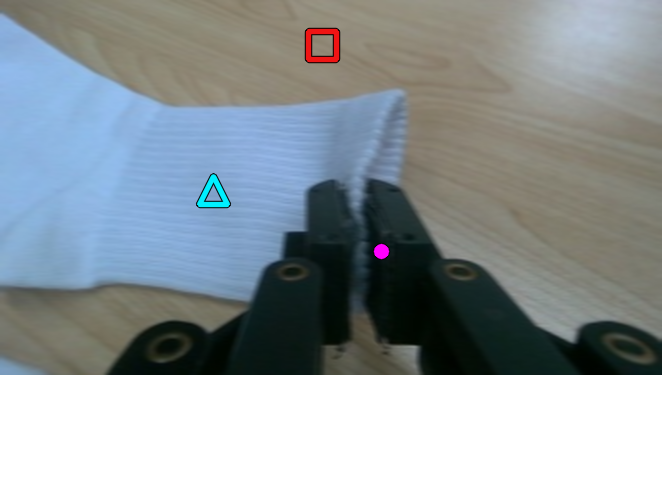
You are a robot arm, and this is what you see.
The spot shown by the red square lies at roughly 6.6 in from the camera.
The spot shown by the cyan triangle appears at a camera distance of 4.8 in.
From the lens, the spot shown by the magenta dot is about 3.1 in away.
